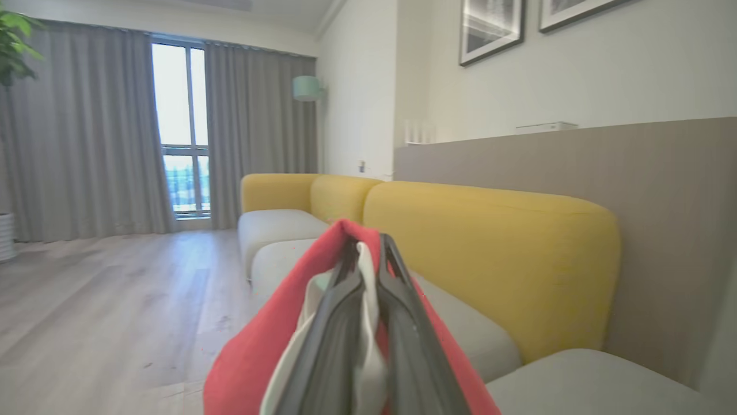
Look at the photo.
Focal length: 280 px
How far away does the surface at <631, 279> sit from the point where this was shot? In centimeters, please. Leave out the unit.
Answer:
76
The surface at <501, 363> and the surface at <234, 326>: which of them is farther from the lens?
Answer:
surface at <234, 326>
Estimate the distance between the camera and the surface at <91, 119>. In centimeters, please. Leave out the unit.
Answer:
261
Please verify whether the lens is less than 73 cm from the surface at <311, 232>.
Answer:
Nope.
